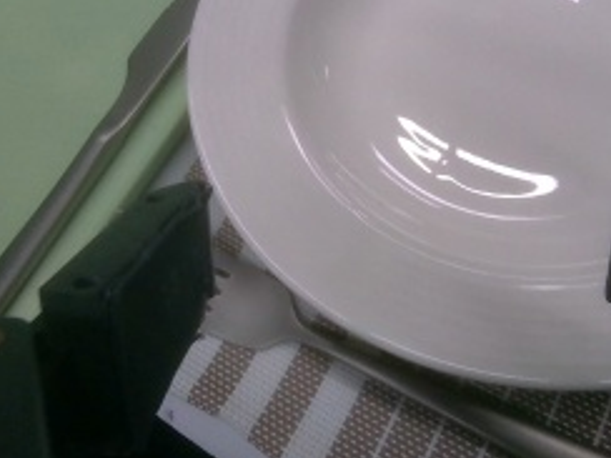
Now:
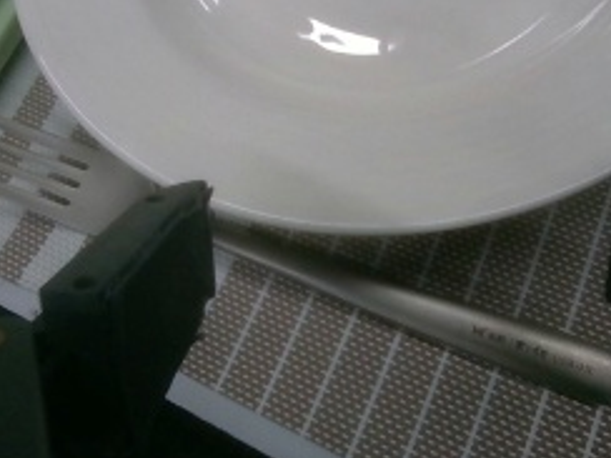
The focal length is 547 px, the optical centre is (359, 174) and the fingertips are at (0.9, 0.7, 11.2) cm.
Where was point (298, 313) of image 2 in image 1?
[429, 440]
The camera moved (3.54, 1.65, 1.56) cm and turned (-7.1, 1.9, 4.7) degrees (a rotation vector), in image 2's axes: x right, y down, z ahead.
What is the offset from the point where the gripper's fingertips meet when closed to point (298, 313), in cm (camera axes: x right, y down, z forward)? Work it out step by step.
Same point in image 1: (429, 440)
Lens distortion: small
Corrected for the turn = (429, 440) rotated by (7.1, -1.9, -4.7) degrees = (425, 354)
Parallax in x = 425 - 298 = 127 px
Pixels from centre = 425 - 359 = 66 px
Depth = (focal length × move right - pixels from centre × move ahead) / parallax = (547 × 3.54 - 66 × 1.56) / 127 = (1936.38 - 102.96) / 127 = 1833.42 / 127 = 14.4 cm
Right of the camera = (x - centre x) × depth / focal length = (298 - 359) × 14.4 / 547 = -1.6 cm
Down from the camera = (y - centre y) × depth / focal length = (313 - 174) × 14.4 / 547 = 3.7 cm
From the fingertips = (right, down, depth) - fingertips = (-1.6, 3.7, 14.4) - (0.9, 0.7, 11.2) = (-2.5, 3.0, 3.2) cm
Between the fingers? no
